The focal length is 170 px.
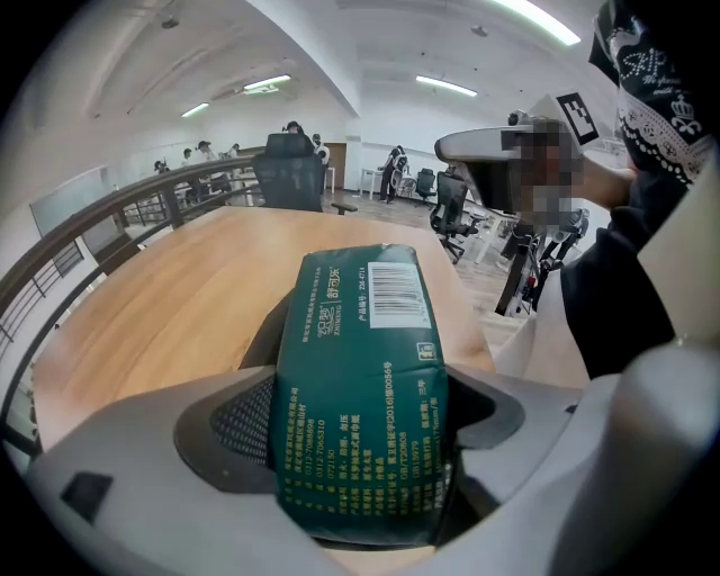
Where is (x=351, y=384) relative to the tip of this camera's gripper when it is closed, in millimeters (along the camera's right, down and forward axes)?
(-11, -9, -41)

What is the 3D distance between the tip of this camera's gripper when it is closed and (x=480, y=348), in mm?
228

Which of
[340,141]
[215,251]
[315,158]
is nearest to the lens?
[215,251]

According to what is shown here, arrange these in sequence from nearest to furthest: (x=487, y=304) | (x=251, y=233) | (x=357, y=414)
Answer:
(x=357, y=414) < (x=251, y=233) < (x=487, y=304)

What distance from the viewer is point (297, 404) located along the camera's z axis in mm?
66

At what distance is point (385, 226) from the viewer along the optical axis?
0.590 metres

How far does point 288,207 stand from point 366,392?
131.9 centimetres

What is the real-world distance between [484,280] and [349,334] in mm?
2212

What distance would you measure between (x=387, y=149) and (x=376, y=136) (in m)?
0.432

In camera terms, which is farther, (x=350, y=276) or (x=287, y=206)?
(x=287, y=206)

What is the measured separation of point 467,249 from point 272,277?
2.745 meters

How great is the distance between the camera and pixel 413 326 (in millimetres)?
80

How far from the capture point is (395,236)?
52.5 centimetres

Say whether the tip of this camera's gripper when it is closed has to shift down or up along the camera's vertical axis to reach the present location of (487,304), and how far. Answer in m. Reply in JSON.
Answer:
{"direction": "down", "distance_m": 0.133}

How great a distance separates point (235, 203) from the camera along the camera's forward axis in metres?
2.019

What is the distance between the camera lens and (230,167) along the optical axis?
800 millimetres

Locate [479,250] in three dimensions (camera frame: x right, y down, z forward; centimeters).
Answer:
(193.4, -55.9, 233.3)

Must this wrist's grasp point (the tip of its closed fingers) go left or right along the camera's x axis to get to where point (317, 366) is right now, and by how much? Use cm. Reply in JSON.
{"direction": "left", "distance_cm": 2.7}

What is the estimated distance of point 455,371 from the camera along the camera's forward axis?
7.1 centimetres

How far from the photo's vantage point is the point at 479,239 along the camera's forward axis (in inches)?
106.49

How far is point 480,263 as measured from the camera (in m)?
2.014

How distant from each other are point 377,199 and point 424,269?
4.346 metres

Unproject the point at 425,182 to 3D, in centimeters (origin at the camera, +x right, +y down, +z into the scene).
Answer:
(168.4, -256.0, 368.4)

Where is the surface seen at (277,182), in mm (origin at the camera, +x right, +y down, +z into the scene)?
(-548, -699, 987)

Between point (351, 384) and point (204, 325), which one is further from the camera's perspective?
point (204, 325)

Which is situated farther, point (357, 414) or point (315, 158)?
point (315, 158)

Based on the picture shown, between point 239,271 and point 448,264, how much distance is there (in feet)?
1.654
